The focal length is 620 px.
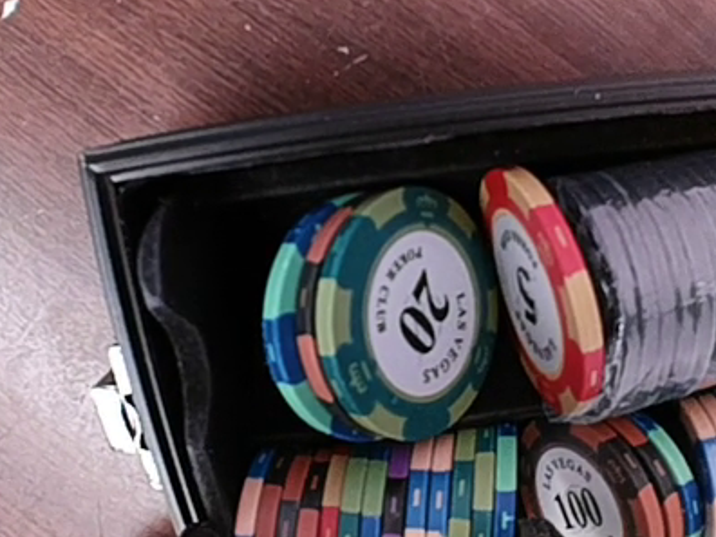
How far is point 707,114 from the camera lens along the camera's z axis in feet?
0.279

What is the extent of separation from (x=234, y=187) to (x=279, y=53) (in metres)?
0.033

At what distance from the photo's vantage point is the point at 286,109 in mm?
112

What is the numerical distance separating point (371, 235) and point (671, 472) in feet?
0.207

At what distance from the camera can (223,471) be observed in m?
0.095

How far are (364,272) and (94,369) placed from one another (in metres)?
0.077

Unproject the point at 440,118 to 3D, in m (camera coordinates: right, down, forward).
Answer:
(0.011, -0.020, 0.079)

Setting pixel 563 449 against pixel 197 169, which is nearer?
pixel 197 169

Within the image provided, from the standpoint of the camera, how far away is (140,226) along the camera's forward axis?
0.288ft

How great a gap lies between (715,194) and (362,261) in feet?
0.170

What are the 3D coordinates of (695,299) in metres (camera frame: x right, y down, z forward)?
(0.045, 0.005, 0.074)

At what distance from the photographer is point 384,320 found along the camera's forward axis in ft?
0.290

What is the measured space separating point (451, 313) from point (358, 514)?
36 millimetres

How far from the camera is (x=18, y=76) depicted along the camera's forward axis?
111 millimetres

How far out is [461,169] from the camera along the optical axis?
9.1 cm

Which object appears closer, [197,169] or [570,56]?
[197,169]

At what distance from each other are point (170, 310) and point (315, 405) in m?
0.025

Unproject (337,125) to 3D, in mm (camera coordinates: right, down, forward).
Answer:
(-3, -19, 80)

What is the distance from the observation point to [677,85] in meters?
0.077

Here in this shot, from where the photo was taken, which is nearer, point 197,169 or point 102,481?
point 197,169

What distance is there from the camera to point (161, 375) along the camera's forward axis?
0.302 feet

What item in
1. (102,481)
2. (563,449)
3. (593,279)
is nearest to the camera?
(593,279)

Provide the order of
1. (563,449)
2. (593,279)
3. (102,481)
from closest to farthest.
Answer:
(593,279)
(563,449)
(102,481)
